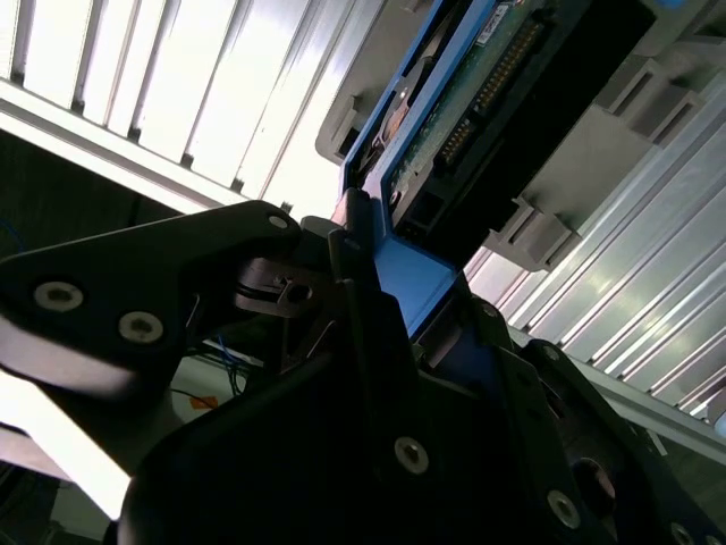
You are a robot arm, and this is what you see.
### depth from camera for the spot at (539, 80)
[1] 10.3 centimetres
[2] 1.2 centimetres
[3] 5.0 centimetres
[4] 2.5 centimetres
1

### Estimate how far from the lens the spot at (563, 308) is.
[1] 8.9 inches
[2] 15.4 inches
2

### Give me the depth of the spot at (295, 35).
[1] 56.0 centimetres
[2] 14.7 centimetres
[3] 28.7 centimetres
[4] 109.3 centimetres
3

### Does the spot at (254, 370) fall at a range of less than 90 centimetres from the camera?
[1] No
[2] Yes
1

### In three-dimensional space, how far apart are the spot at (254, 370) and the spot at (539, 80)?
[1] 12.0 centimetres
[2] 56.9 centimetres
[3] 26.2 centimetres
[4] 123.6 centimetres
4

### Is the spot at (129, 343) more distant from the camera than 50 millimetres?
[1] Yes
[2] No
1

